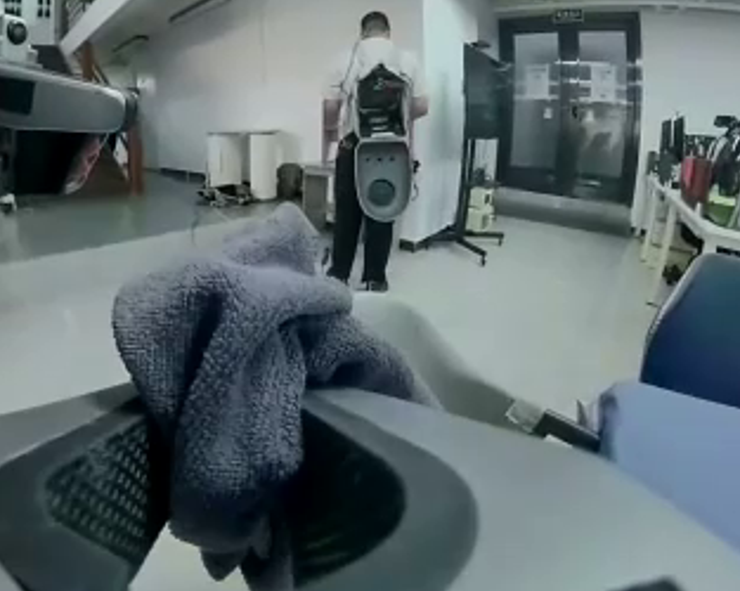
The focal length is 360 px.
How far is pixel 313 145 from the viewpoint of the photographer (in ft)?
11.537

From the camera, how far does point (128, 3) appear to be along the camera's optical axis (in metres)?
2.540

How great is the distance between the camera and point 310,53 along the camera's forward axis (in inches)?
122.94

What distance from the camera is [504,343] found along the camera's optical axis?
2.121 metres

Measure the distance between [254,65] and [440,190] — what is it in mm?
2561

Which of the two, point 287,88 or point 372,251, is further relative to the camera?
point 287,88

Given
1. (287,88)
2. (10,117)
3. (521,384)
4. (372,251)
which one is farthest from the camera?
(287,88)

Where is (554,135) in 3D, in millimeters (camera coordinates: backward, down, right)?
(-4662, -1955, 2605)

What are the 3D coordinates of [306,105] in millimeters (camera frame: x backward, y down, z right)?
(-3371, -1955, -565)

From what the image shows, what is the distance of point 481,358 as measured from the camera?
1.981m

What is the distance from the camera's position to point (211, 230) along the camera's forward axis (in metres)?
2.695

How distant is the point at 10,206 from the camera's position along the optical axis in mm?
2378

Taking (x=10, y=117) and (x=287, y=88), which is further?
(x=287, y=88)

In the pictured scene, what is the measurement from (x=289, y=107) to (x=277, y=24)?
980mm

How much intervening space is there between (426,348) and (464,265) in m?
2.662

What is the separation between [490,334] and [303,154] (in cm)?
259.6

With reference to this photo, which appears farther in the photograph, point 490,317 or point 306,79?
point 306,79

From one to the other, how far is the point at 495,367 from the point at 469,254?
5.806ft

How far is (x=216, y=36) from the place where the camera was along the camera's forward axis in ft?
11.703

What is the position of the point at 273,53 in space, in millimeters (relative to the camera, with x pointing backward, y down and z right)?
(-3306, -2668, -916)

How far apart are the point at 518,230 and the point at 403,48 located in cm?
251.0

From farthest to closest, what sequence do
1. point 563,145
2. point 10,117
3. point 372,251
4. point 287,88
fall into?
point 563,145 > point 287,88 > point 372,251 > point 10,117

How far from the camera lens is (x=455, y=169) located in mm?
3770
